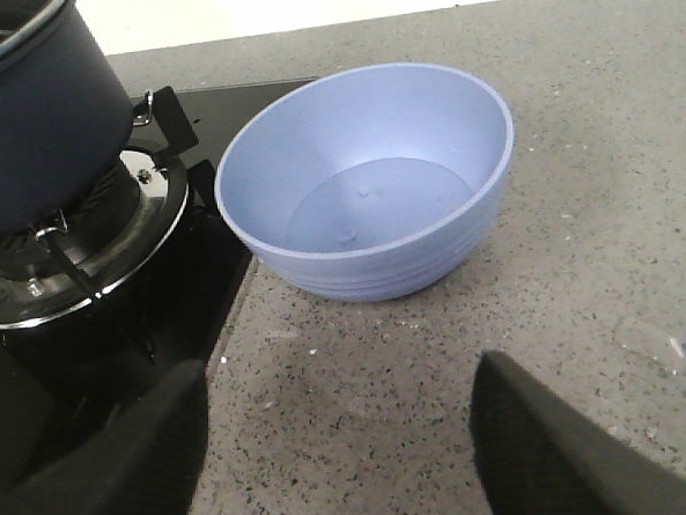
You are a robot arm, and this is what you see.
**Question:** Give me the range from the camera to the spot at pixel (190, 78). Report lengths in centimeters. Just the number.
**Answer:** 54.0

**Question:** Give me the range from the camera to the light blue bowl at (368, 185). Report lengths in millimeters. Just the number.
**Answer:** 349

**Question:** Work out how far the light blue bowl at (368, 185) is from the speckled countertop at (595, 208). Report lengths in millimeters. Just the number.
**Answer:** 130

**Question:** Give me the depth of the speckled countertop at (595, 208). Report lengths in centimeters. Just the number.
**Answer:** 31.2

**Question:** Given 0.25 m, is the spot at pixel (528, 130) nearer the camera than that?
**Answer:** no

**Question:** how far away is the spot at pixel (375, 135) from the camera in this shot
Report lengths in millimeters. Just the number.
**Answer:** 350

